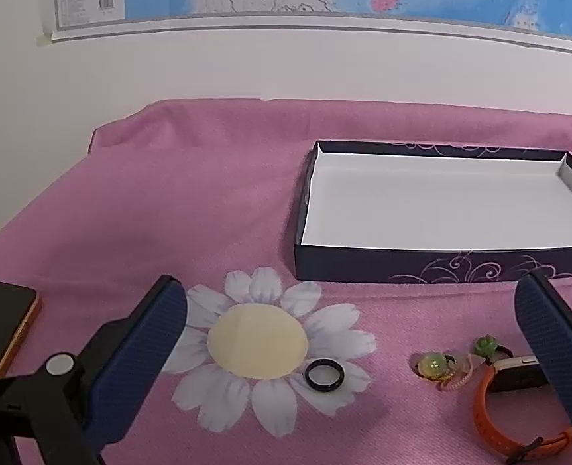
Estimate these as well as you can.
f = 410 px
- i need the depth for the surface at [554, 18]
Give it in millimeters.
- 389mm.
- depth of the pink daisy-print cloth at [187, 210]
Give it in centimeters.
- 37.8cm.
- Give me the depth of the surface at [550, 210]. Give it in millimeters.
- 344mm.
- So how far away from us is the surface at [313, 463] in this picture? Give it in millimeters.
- 182mm.
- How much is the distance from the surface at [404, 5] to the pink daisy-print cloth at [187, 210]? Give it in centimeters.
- 34.7cm.
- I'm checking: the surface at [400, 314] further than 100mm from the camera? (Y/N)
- Y.
